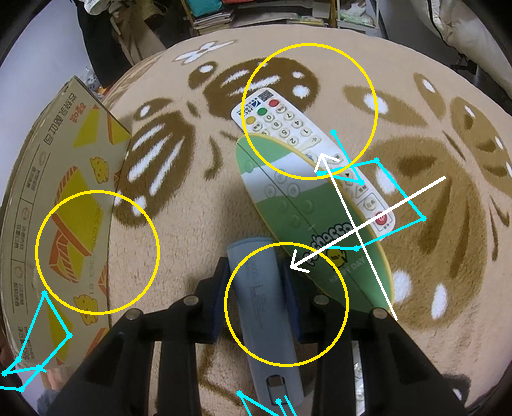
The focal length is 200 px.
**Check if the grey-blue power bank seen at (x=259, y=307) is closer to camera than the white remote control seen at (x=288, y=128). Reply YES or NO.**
YES

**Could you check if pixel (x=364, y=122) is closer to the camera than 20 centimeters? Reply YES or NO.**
YES

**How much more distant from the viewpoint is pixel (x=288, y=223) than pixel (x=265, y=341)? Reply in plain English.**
That's about 2.5 centimeters.

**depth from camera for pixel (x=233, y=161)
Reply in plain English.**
Its depth is about 15.0 centimeters.

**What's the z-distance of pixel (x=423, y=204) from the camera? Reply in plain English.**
10.8 centimeters, roughly.

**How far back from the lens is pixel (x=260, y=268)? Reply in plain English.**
I'd say 9.9 centimeters.

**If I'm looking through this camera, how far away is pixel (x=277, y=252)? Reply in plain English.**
Approximately 12.3 centimeters.

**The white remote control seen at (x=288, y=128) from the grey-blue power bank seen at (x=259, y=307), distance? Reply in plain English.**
Somewhere around 11.5 centimeters.

